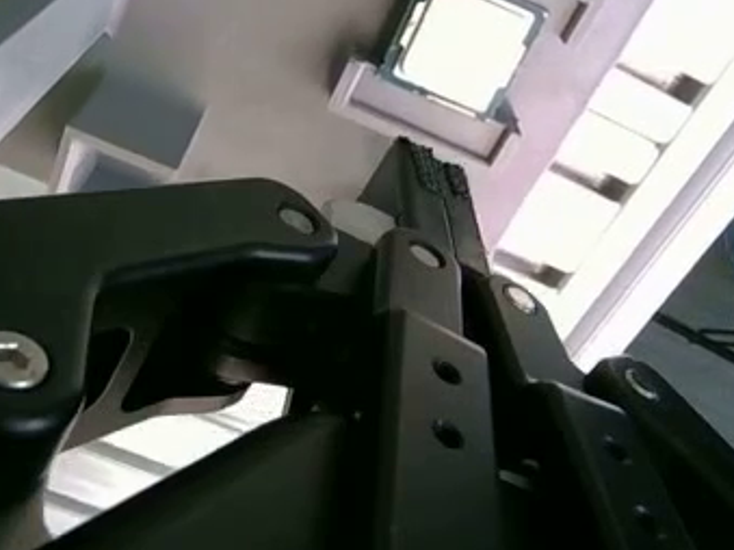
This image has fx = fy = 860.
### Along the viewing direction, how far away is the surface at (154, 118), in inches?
Approximately 10.1 inches

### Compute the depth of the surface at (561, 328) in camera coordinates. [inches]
Approximately 12.7 inches

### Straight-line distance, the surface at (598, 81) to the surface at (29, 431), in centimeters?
Approximately 23.0 centimeters

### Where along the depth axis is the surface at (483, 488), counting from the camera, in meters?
Approximately 0.080 meters

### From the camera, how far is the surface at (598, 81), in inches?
Approximately 10.4 inches

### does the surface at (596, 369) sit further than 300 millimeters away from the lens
No

